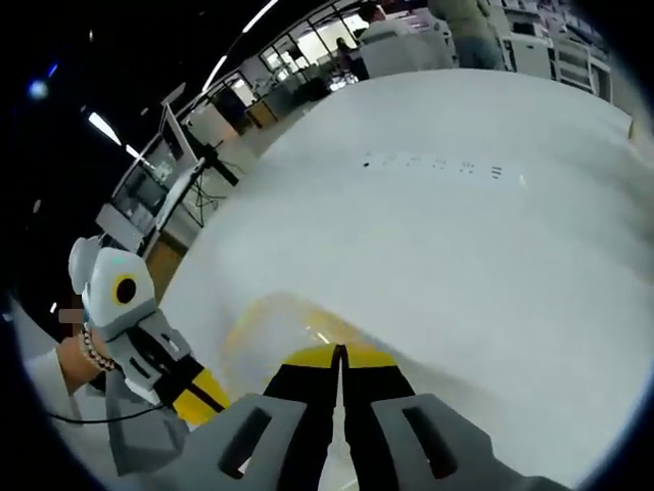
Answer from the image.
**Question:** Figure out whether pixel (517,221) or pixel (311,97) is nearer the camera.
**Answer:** Pixel (517,221).

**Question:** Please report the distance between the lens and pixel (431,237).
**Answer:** 22.3 cm.

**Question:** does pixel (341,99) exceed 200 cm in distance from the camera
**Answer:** No.

